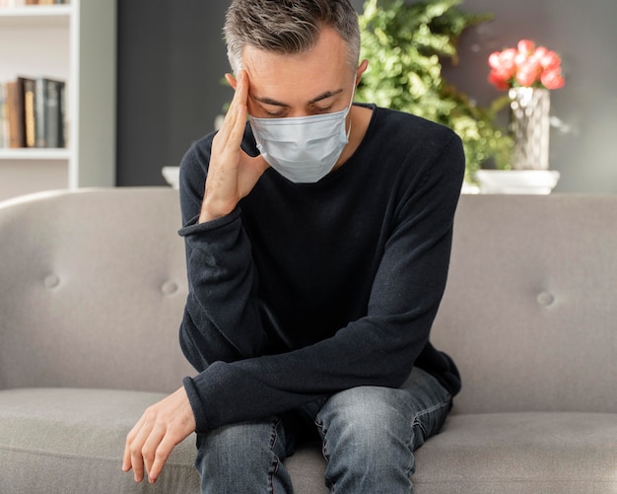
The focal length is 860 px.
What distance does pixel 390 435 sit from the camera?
1211 millimetres

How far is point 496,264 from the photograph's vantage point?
74.0 inches

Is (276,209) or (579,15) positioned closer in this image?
(276,209)

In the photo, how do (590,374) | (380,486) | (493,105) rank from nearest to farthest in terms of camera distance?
(380,486)
(590,374)
(493,105)

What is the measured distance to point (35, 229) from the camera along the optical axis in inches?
79.7

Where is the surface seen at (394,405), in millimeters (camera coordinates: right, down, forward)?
(130, 239, 1295)

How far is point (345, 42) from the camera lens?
1346mm

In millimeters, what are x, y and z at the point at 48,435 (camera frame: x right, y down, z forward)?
(-446, 323, 1478)

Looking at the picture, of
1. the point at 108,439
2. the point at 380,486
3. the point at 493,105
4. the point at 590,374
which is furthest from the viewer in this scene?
the point at 493,105

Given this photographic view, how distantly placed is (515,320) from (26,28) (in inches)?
96.4

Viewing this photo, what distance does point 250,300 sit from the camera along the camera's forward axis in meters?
1.41

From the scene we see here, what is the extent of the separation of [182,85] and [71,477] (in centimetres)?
235

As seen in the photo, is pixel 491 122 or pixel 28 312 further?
pixel 491 122

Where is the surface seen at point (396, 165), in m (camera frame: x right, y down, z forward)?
(0.15, -0.14, 1.45)

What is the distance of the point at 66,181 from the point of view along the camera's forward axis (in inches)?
136

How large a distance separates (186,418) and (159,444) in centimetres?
5

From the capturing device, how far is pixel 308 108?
132cm

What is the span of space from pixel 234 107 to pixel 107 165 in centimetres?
224

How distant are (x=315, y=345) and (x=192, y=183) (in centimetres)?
37

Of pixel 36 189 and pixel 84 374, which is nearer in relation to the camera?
pixel 84 374

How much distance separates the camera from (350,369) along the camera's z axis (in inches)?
51.9

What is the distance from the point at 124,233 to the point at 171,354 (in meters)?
0.31

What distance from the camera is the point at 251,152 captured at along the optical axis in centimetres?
150
